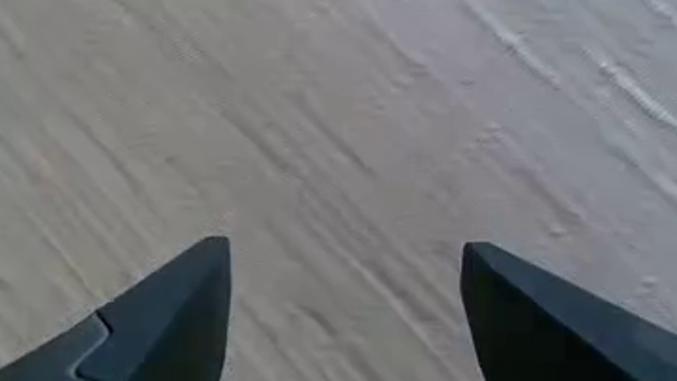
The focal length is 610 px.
Need depth of the spot at pixel (x=141, y=336) from the camera. (in mm) Tell me briefly.
Its depth is about 67 mm.
Need depth of the spot at pixel (x=8, y=167) from the camera. (in mm) Tell me briefly.
Its depth is about 178 mm.
Need depth of the spot at pixel (x=503, y=104) from the camera. (in mm) Tell me briefly.
Its depth is about 174 mm.
Need depth of the spot at pixel (x=57, y=0) from the camera. (in mm) Tell me briefly.
Its depth is about 180 mm.
